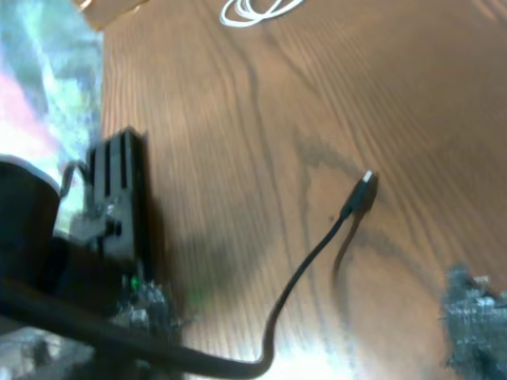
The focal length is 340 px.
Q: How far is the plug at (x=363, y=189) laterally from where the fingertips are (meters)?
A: My estimate is 0.051 meters right.
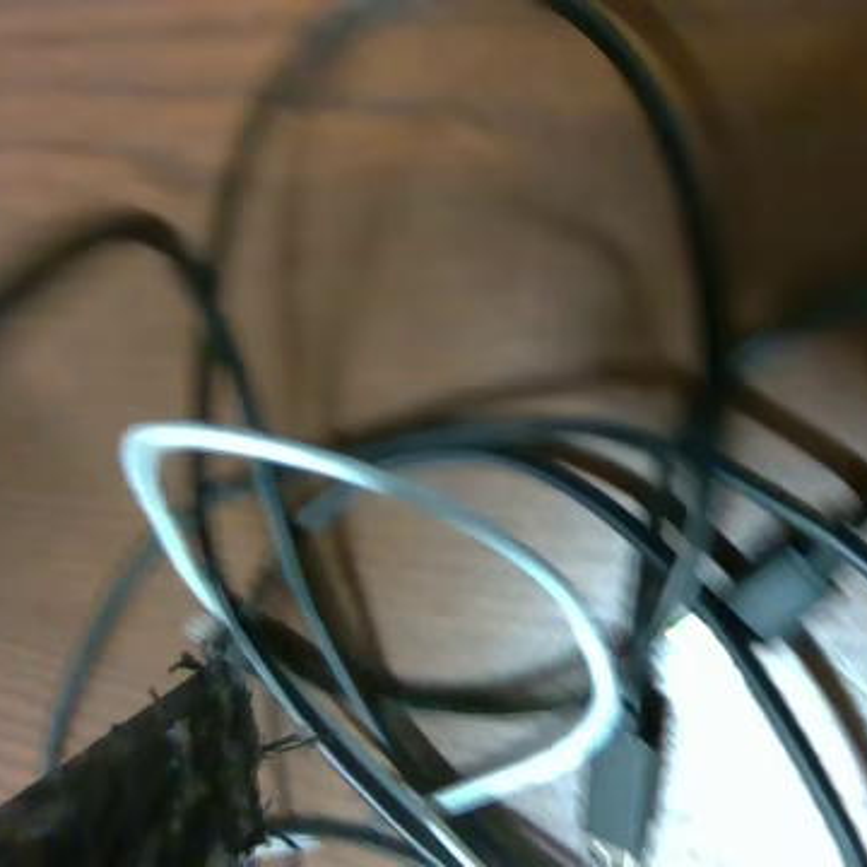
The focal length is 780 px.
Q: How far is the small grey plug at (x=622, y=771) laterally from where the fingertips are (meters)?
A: My estimate is 0.016 meters right.
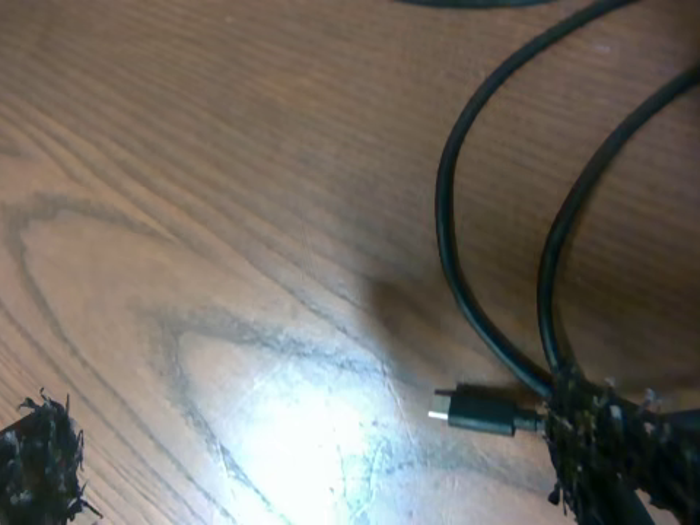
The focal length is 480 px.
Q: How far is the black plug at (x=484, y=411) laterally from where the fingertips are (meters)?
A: My estimate is 0.060 meters right.
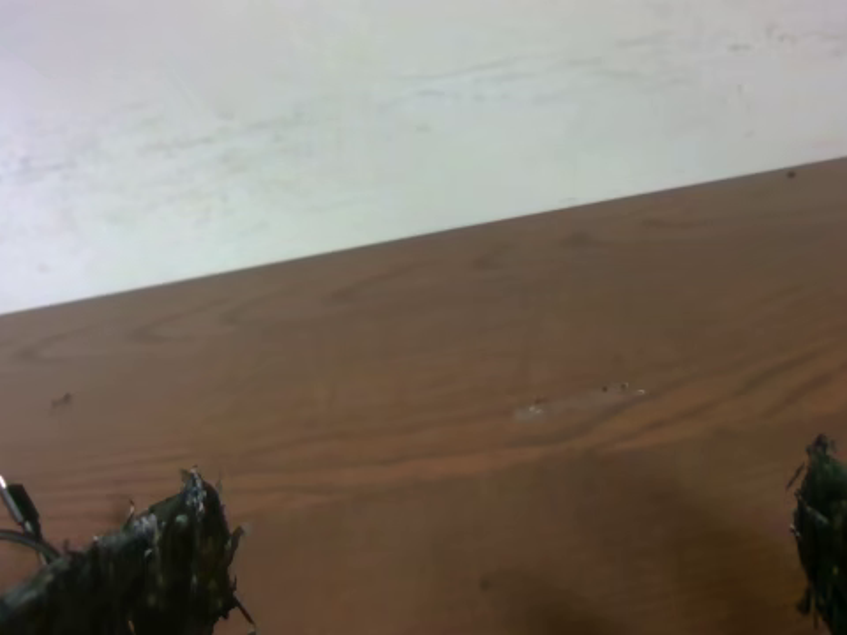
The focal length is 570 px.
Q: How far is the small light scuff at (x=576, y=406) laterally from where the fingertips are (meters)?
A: My estimate is 0.048 meters right.
